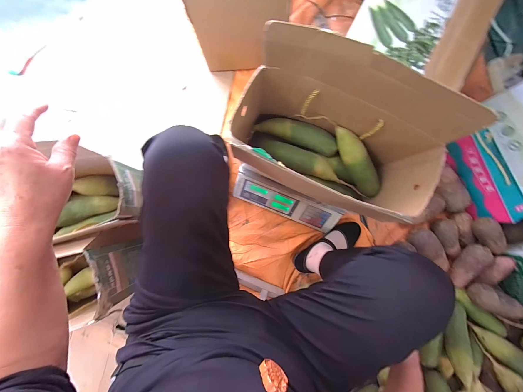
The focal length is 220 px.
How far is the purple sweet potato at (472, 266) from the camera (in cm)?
67.6
